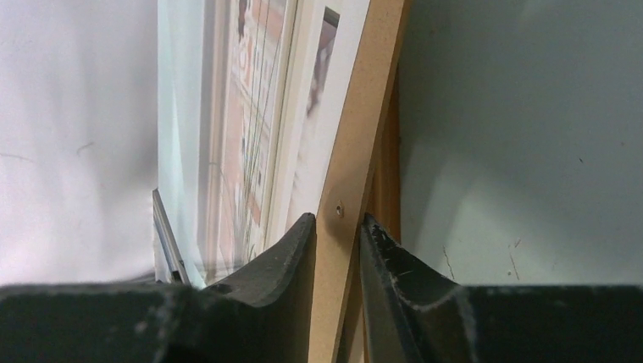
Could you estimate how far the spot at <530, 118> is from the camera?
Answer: 4.2 inches
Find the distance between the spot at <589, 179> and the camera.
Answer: 3.8 inches
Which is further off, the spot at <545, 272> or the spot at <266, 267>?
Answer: the spot at <545, 272>
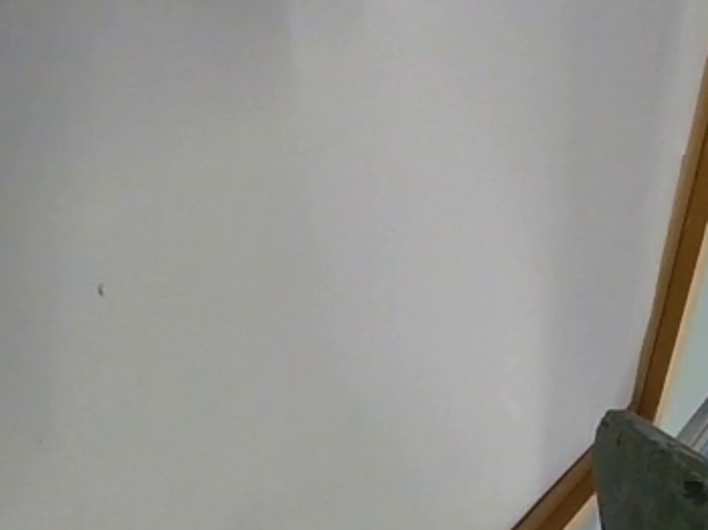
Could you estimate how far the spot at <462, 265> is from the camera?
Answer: 9.2 inches
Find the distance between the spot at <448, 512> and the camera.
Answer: 11.4 inches
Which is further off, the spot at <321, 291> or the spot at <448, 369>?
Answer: the spot at <448, 369>
